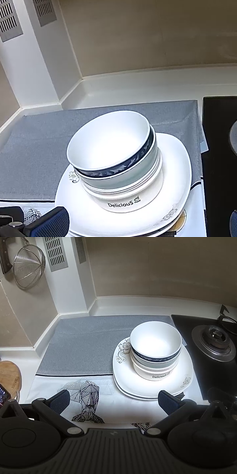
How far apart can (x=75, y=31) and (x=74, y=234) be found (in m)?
0.565

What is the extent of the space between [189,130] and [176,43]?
27.7 centimetres

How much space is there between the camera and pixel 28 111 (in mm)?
700

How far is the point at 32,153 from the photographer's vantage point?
22.45 inches

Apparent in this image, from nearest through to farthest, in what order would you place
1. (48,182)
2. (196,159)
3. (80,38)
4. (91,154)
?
(91,154), (196,159), (48,182), (80,38)

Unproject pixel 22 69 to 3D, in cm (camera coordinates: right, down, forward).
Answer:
(-26.2, -13.8, 63.4)

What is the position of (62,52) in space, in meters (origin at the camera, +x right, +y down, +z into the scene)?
(-0.161, -0.189, 0.680)

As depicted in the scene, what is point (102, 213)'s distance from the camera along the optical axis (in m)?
0.344

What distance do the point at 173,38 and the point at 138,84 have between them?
0.170 metres

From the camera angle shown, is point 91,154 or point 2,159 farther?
point 2,159

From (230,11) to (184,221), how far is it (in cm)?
51.6

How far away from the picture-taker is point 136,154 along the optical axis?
291mm

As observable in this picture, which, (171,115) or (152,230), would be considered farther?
(171,115)

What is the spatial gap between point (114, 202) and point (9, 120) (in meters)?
0.469

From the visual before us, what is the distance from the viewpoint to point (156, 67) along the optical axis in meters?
0.689

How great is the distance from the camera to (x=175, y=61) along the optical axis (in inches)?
26.11

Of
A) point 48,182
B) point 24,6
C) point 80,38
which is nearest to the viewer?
point 48,182

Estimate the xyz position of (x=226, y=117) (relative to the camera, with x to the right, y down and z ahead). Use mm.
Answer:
(232, -6, 498)

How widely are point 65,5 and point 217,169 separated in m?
0.592

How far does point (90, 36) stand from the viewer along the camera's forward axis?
69.1cm

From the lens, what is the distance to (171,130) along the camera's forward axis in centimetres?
50.0

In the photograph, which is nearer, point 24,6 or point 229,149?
point 229,149

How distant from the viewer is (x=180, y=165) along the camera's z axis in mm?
355
